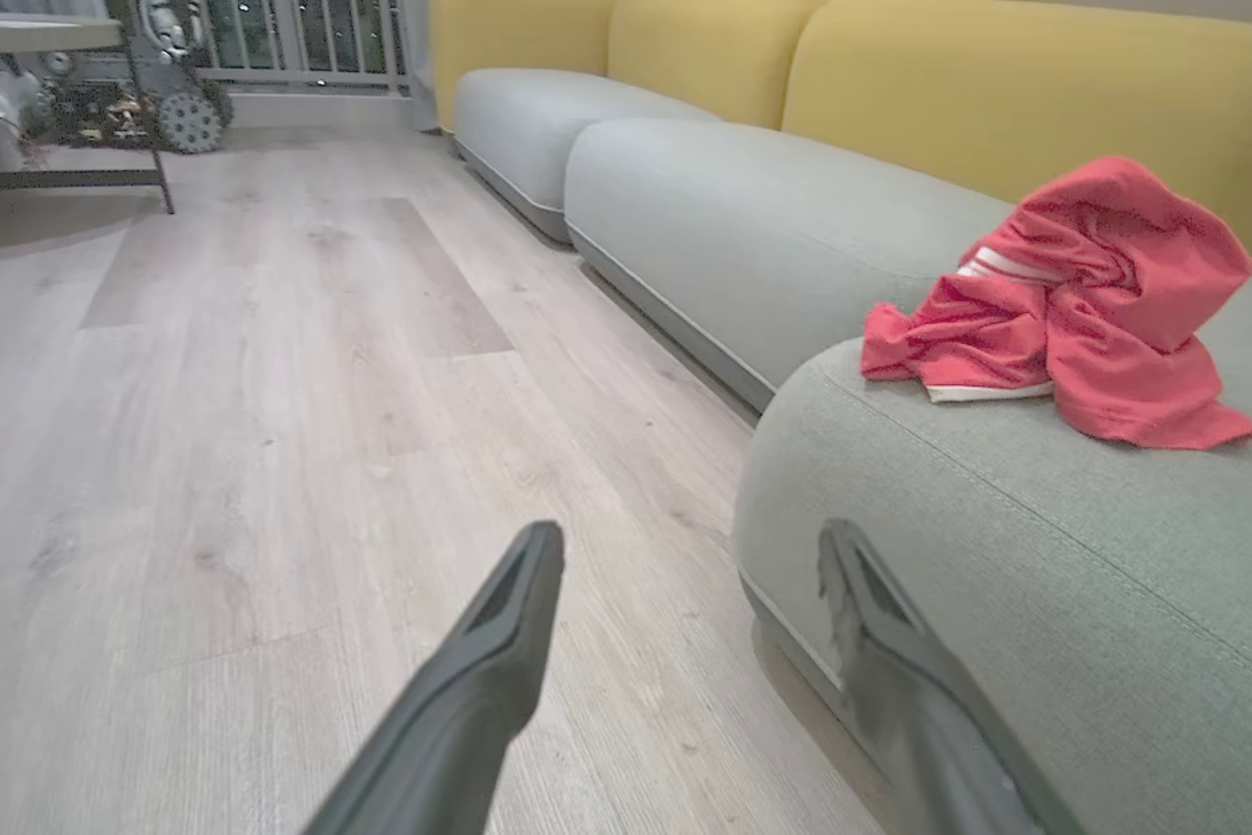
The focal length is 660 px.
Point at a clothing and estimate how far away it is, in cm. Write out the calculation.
Position in the image: (1086, 295)
Edge pixels: (1055, 400), (1111, 157)
Apparent size = √((1111 − 1055)² + (400 − 157)²) = 249 px
Real size ≈ 16.9 cm
Depth = focal length × real size ÷ apparent size = 660 × 16.9 ÷ 249 = 44.8 cm
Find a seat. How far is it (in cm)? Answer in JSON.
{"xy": [1193, 644], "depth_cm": 34.0}
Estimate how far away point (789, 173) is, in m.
1.145
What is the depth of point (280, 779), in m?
0.547
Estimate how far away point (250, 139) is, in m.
2.641
